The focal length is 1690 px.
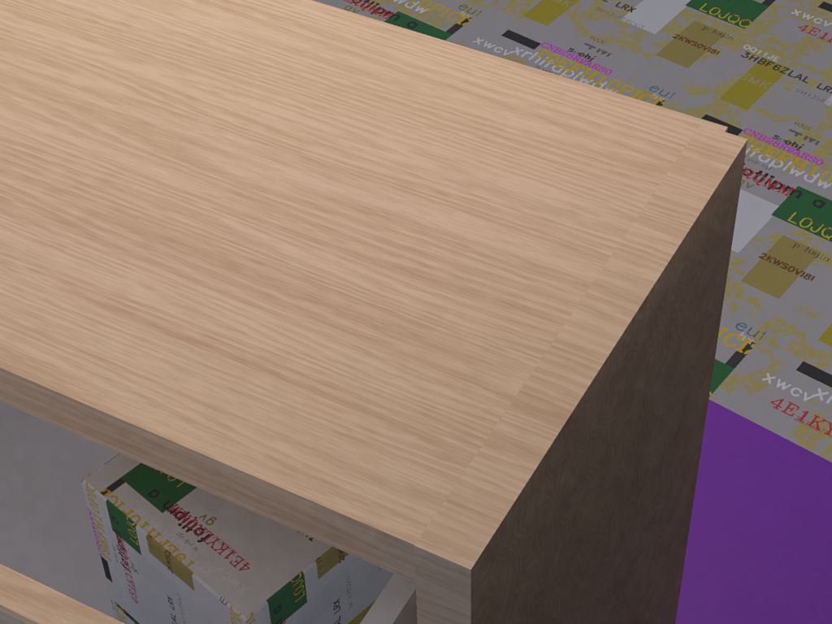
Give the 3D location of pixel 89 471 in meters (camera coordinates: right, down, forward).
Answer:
(-0.127, 0.062, 0.659)

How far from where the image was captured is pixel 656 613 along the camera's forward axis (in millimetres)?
684

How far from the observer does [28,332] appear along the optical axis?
1.605ft

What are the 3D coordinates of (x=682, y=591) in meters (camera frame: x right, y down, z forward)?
(0.132, 0.138, 0.835)

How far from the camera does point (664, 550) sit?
0.653 meters

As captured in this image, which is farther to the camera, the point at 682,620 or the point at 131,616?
the point at 682,620

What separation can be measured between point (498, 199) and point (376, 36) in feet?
0.315

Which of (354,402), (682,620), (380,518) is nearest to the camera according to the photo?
(380,518)

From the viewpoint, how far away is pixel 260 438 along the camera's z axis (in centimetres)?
45.8

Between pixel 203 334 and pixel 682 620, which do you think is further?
pixel 682 620

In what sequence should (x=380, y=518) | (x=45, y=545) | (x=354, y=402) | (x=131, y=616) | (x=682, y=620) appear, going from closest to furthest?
(x=380, y=518) < (x=354, y=402) < (x=131, y=616) < (x=45, y=545) < (x=682, y=620)

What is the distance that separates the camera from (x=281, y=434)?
45.9 cm

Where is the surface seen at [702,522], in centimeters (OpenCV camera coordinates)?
(14.7, 10.8, 86.5)

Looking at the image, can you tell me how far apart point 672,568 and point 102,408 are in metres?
0.296

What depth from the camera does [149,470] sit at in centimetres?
53.7

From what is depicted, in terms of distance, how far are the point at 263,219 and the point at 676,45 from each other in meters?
1.728

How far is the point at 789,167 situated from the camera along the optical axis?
2000 millimetres

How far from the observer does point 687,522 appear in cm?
67.8

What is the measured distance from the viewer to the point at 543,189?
0.529 meters

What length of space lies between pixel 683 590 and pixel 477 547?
1.407 feet

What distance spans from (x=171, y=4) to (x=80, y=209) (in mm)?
112

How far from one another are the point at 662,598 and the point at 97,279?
0.964 feet

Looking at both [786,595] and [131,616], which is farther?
[786,595]
